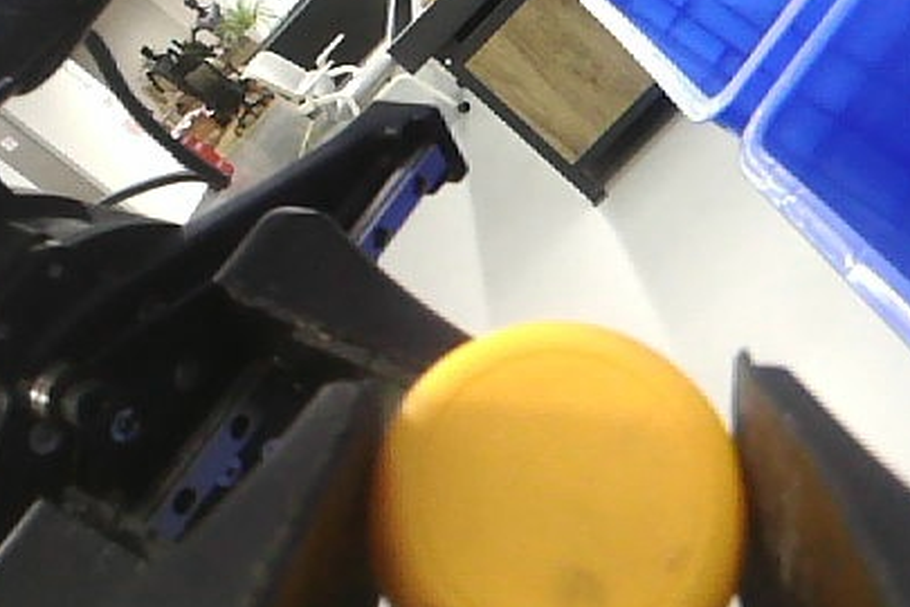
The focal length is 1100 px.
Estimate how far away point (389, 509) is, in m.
0.10
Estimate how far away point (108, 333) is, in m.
0.19
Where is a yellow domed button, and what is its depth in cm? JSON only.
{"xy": [560, 488], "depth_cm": 10.6}
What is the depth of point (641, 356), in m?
0.11
